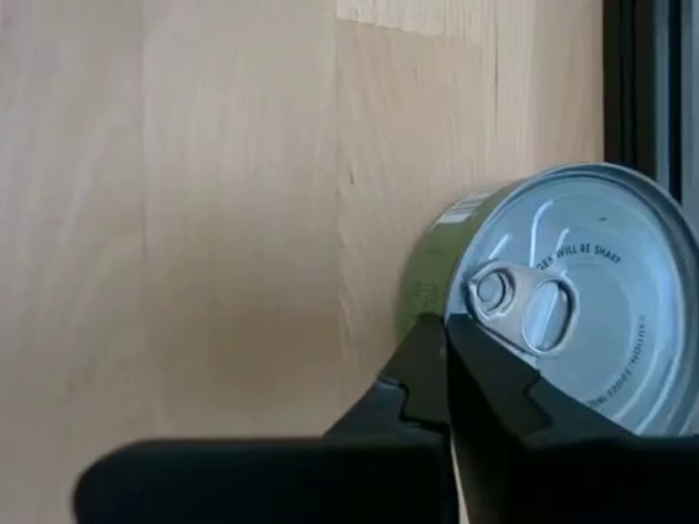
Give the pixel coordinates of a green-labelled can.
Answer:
(565, 297)

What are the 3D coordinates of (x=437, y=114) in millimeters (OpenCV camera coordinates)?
(23, -38, 119)

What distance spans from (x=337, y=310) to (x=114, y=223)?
5.1 cm

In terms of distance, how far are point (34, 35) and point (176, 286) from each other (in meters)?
0.053

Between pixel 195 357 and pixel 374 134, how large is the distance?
0.215 feet

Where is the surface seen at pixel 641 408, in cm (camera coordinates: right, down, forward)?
(8.6, 4.3, 13.2)

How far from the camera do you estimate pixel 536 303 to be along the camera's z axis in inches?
4.66

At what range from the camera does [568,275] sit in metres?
0.122

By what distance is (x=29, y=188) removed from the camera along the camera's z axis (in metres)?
0.094

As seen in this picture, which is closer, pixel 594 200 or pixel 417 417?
pixel 417 417

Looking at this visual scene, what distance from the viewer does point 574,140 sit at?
134 mm

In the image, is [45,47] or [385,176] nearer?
[45,47]

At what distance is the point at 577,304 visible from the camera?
12.1 cm

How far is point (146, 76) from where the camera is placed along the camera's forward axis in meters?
0.099

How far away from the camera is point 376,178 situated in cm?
11.6

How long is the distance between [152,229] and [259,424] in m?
0.050

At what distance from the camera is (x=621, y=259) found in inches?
5.03

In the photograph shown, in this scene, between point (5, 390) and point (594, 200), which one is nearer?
point (5, 390)
